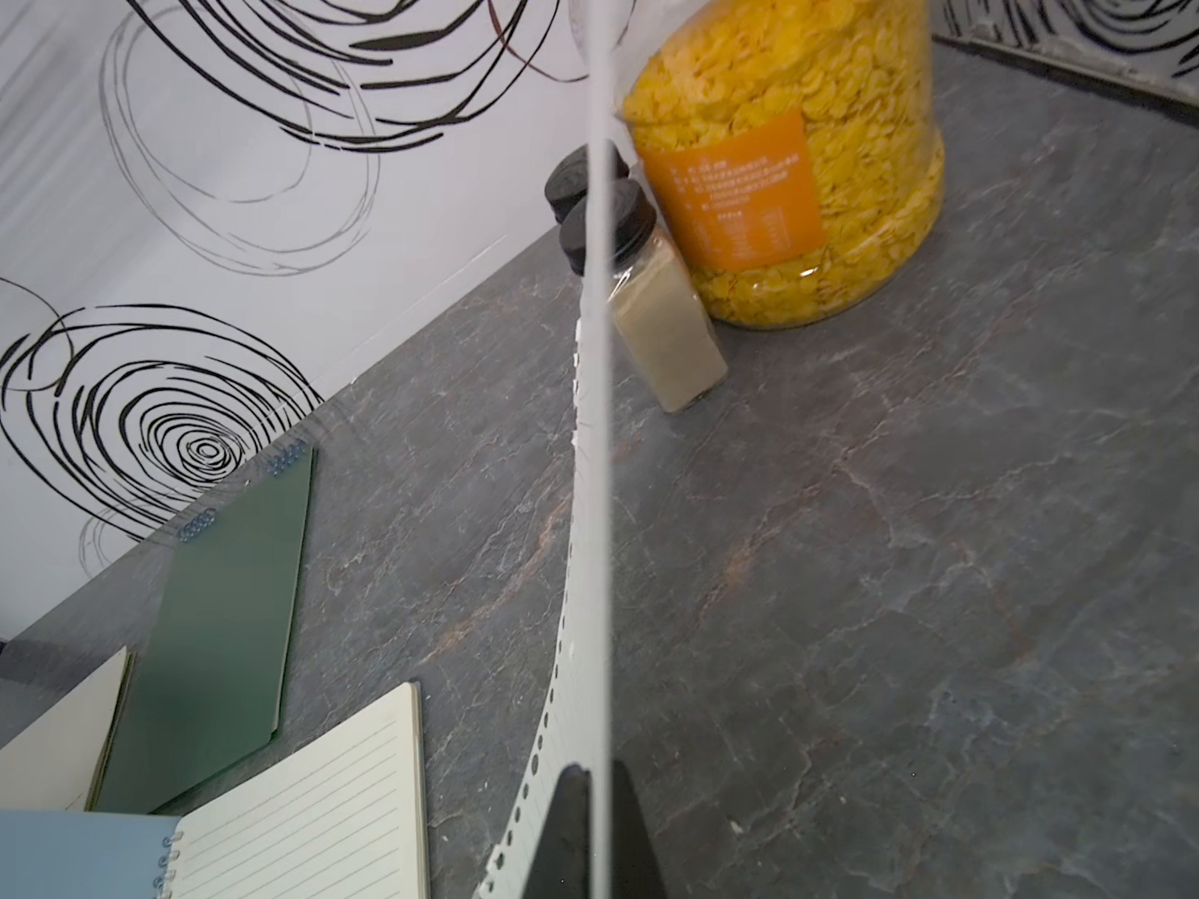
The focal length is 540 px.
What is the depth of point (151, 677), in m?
0.448
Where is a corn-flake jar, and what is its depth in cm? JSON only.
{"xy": [778, 105], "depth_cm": 20.2}
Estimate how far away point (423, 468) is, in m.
0.402
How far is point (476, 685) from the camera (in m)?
0.279
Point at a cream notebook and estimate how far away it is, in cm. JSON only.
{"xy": [47, 767], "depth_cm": 45.2}
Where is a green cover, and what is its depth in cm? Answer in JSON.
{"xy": [203, 699], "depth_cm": 39.3}
